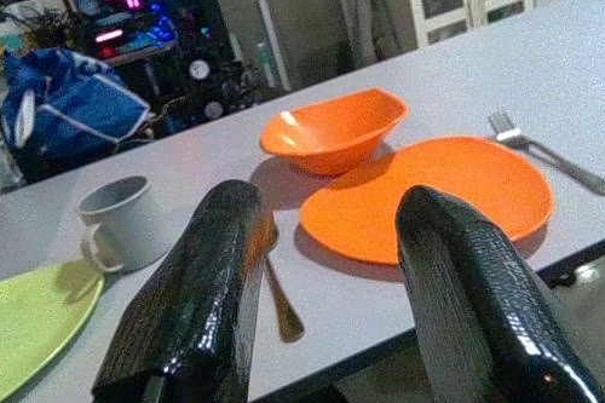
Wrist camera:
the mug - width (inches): 3
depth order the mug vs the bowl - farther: bowl
